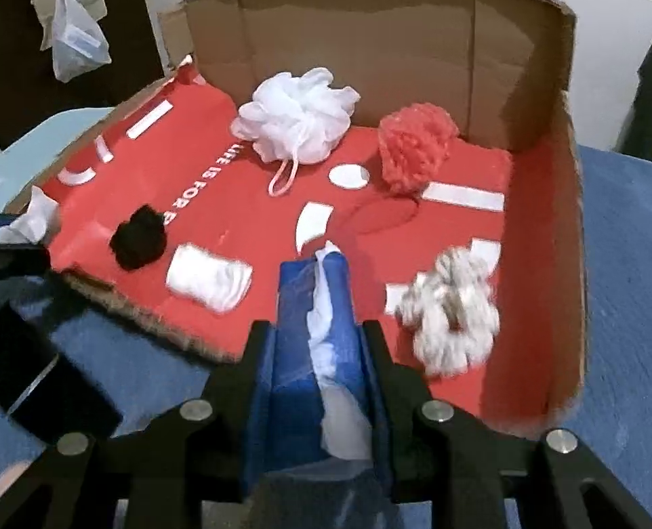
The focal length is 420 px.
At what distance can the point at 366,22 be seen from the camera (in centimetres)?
29.4

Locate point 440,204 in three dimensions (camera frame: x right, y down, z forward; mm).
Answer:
(82, -42, 288)

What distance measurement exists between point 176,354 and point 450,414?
0.595ft

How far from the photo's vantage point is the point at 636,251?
9.27 inches

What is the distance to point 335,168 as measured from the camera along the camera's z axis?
324mm

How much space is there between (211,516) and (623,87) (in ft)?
4.463

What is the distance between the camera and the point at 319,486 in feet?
0.549

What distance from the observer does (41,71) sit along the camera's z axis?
3.385 feet

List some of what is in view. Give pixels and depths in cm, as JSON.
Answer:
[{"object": "black pom", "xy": [141, 236], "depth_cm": 25.5}, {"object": "white folded cloth", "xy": [209, 280], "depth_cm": 22.8}, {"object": "red pouf", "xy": [415, 147], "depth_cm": 26.9}, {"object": "cream scrunchie", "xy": [449, 310], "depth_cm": 18.6}, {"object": "white bath pouf", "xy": [297, 124], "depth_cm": 30.0}, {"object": "thin white scrap", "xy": [337, 408], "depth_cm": 9.4}]

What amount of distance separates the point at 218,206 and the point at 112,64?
4.691 ft

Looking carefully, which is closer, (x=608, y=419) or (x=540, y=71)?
(x=608, y=419)

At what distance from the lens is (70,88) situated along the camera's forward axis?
116.7cm

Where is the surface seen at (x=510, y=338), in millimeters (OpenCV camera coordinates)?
(95, 40, 198)

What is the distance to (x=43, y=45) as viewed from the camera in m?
0.988

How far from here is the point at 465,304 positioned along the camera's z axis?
0.179 m

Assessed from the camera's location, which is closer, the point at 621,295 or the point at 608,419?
the point at 608,419

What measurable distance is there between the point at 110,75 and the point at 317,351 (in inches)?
64.38

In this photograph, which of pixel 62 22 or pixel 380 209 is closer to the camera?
pixel 380 209
